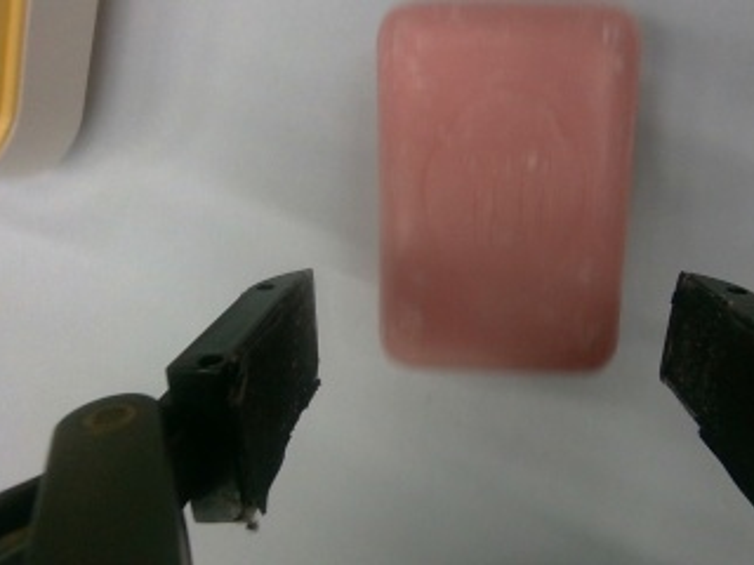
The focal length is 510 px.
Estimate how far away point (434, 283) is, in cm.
10.9
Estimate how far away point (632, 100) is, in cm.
10.1
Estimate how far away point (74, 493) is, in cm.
5.2
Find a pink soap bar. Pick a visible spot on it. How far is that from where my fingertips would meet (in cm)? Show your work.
Where the fingertips would meet: pixel (480, 311), depth ≈ 11.2 cm
Pink soap bar: pixel (507, 76), depth ≈ 9.9 cm
Ahead = object depth − fingertip depth = 9.9 − 11.2 = -1.3 cm
Right of the fingertips ≈ 0.4 cm
Down from the fingertips ≈ -4.6 cm
Straight-line distance = √(ahead² + right² + down²) = √((-1.3)² + 0.4² + (-4.6)²) = 4.8 cm
